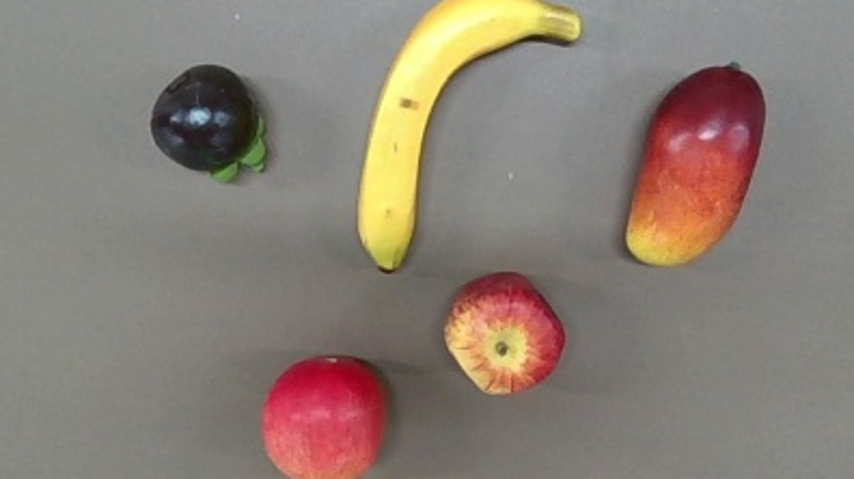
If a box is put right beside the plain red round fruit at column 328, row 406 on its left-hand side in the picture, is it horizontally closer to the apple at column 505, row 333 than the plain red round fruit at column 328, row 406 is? no
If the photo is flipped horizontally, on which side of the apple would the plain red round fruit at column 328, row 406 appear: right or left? right
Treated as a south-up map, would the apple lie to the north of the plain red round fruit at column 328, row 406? no
